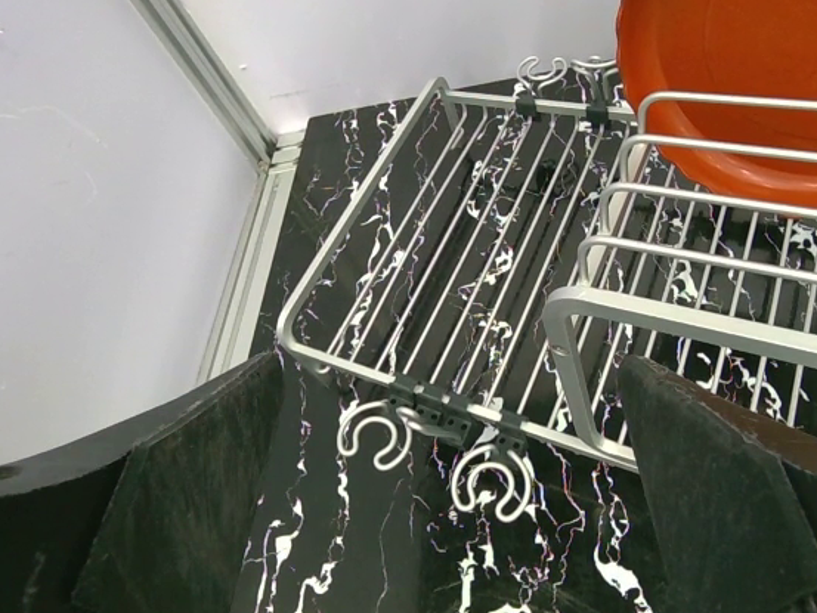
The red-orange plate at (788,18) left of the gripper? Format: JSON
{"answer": false}

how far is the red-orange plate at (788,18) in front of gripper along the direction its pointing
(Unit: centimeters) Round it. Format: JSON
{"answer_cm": 16}

